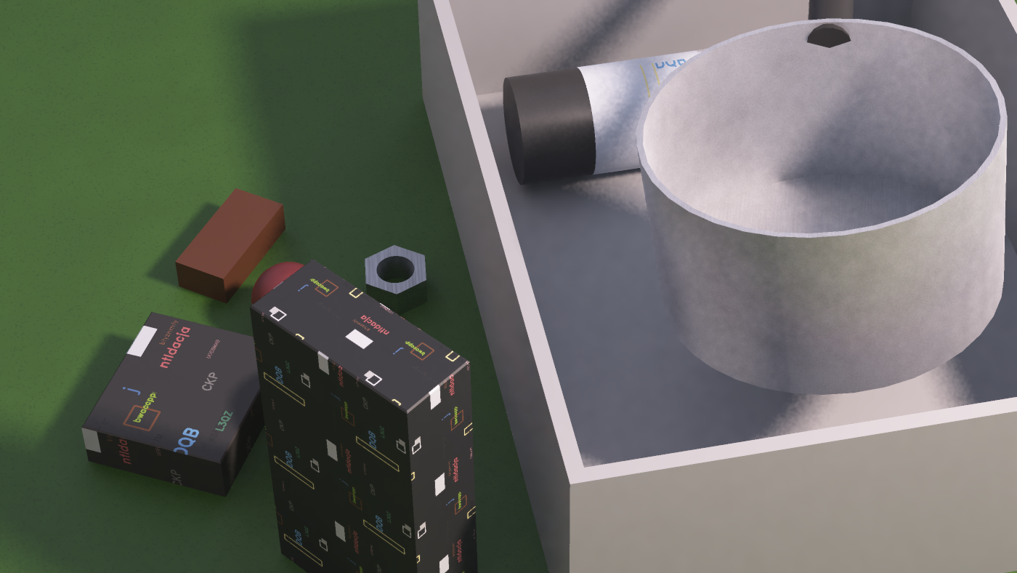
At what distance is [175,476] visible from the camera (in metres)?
1.225

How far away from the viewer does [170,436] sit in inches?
47.89

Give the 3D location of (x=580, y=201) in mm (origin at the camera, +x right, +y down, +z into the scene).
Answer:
(40, -47, 1365)

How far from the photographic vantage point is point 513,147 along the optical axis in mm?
1372

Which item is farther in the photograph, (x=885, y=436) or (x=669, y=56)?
(x=669, y=56)

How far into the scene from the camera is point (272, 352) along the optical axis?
3.556ft

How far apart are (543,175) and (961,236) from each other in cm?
31.4

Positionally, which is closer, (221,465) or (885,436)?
(885,436)

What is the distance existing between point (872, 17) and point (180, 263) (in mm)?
437

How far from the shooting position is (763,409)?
1.256 m

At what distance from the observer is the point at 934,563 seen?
1.168m

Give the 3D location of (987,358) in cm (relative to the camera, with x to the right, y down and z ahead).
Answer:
(24.9, 3.8, 127.8)

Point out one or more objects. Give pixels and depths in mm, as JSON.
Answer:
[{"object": "block", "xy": [230, 245], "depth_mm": 1322}, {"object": "box", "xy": [180, 406], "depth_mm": 1230}]

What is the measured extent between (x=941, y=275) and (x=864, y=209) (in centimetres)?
13.0

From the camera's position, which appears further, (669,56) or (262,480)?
(669,56)

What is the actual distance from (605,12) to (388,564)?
16.29 inches

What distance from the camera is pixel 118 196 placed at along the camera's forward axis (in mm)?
1377

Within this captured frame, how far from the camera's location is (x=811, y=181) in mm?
1251
